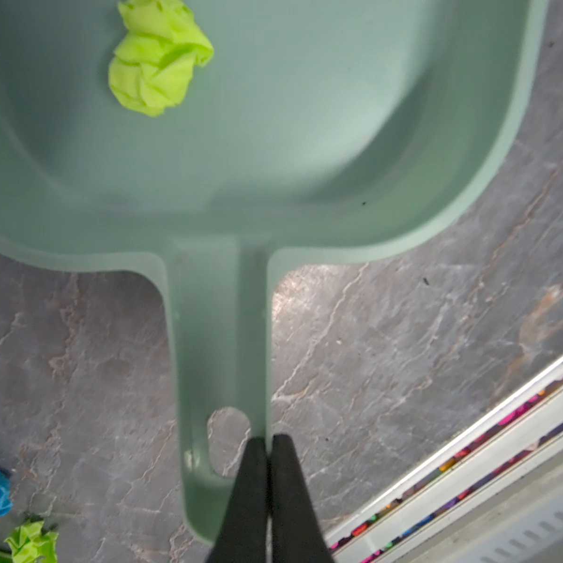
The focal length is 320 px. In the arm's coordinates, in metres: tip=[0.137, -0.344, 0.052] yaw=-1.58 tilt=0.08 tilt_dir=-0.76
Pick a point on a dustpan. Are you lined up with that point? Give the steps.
Dustpan: at (293, 146)
Where the gripper would land: (253, 362)
Offset right in the image ≈ 0.013 m
Offset up in the image ≈ 0.080 m
Image right, in the arm's axes = (cos(yaw), sin(yaw)) = (cos(-1.58), sin(-1.58)) = (-0.009, -1.000)
Image up, in the arm's axes = (-sin(yaw), cos(yaw)) = (1.000, -0.009)
Move = offset right × image right + offset up × image up = 0.013 × (-0.009, -1.000) + 0.080 × (1.000, -0.009) = (0.080, -0.014) m
New position = tip + move = (0.137, -0.344) + (0.080, -0.014) = (0.217, -0.358) m
Length of the move = √(0.080² + (-0.014)²) = 0.081 m
Lined up (within 0.02 m)? 0.081 ≥ 0.02, so no
